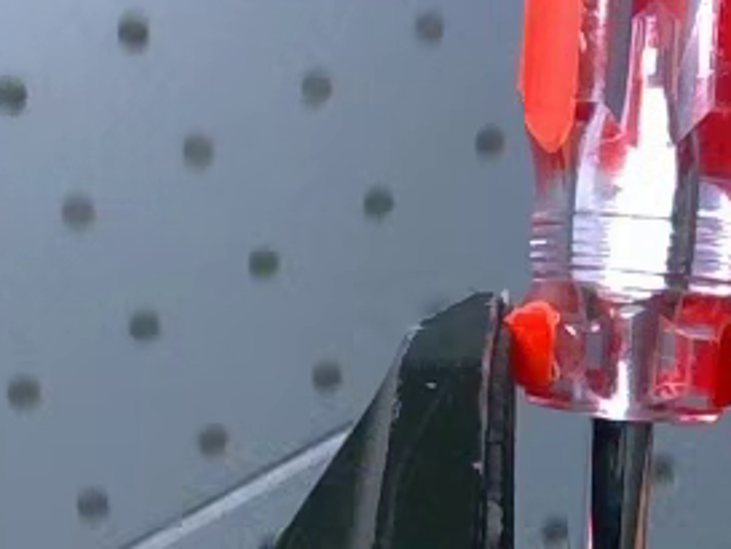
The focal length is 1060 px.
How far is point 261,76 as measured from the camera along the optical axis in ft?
0.72

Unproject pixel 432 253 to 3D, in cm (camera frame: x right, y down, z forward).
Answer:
(1.4, -0.5, 22.2)

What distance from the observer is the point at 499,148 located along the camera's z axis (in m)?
0.22

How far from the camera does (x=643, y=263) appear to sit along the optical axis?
9.6cm

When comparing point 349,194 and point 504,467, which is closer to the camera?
point 504,467

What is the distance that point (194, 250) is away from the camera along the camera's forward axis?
0.731 feet

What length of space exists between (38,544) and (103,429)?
0.03m

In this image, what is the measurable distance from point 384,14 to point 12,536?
130 mm

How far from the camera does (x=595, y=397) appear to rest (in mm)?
97

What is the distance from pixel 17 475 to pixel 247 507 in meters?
0.05

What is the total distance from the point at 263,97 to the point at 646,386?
14.2 cm

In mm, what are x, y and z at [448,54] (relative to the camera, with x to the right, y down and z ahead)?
(17, -46, 219)

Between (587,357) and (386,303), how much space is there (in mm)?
126

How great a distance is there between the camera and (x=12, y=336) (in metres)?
0.22

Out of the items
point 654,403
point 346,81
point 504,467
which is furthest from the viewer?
point 346,81

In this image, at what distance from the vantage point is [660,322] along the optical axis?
96 mm

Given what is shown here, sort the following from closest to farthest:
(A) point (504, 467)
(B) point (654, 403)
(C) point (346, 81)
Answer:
(A) point (504, 467), (B) point (654, 403), (C) point (346, 81)

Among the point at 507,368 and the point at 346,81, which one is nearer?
the point at 507,368

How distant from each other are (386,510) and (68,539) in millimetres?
170

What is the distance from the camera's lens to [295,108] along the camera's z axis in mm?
221

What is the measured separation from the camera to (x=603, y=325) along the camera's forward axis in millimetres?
97

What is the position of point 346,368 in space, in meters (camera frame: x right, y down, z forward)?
(-0.003, 0.019, 0.223)

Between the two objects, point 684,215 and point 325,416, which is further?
point 325,416
